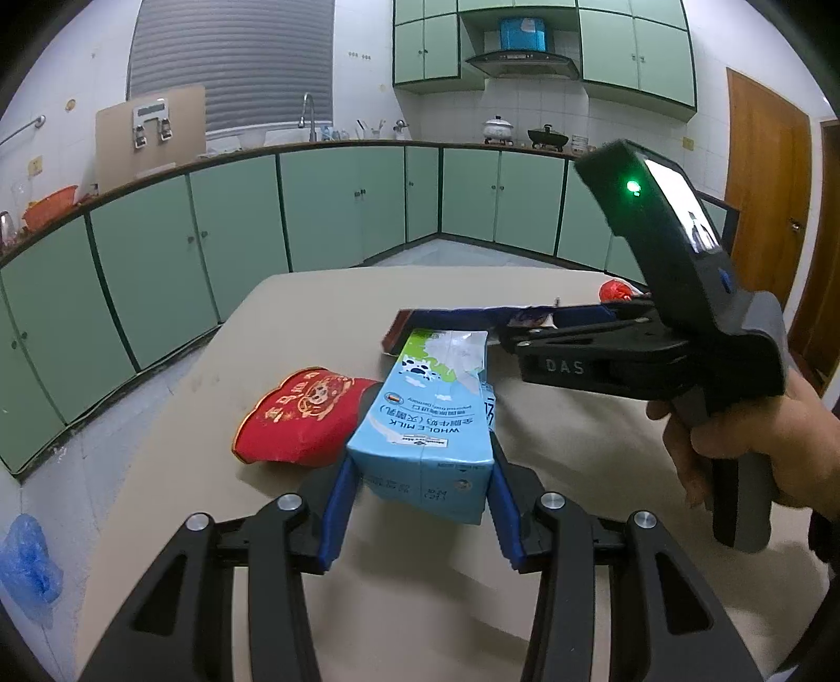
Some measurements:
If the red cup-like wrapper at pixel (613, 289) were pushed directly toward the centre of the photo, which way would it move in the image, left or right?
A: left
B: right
A
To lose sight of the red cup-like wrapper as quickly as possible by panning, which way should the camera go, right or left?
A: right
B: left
B
